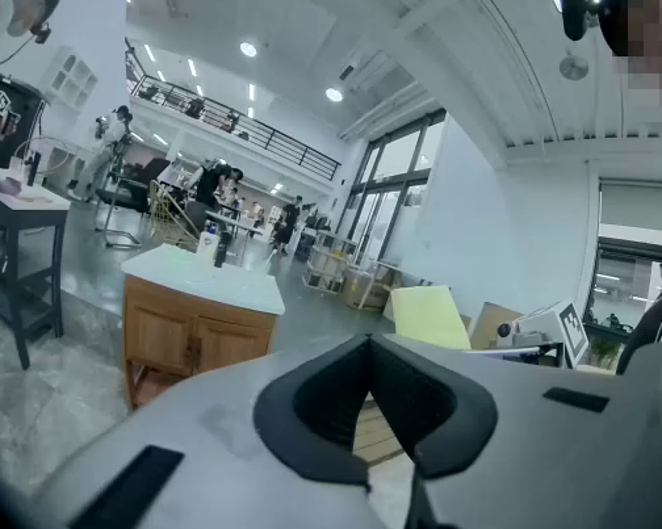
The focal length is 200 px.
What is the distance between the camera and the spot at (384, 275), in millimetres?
~2794mm
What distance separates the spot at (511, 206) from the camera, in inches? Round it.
~65in
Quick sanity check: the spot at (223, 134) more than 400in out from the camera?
no
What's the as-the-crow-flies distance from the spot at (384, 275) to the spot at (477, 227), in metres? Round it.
~1.42m
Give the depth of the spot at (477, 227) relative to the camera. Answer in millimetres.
~2015mm
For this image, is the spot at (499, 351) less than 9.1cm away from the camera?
no
